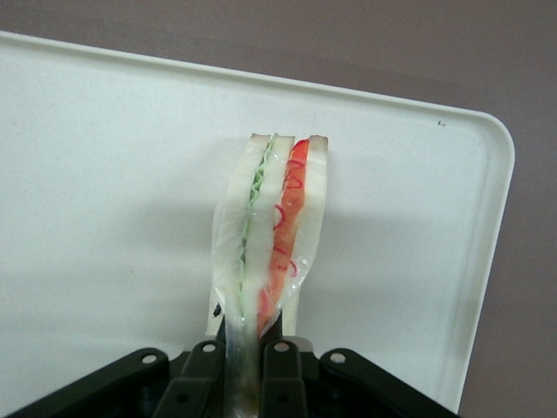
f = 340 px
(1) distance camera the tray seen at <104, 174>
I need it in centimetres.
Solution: I'd say 21.2 cm.
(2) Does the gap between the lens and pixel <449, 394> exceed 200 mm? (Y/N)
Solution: Y.
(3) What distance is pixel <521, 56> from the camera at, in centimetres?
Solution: I'd estimate 23.7 cm.
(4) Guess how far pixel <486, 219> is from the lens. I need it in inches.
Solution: Estimated at 9.9 in.
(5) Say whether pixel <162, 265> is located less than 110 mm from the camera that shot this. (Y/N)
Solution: N.
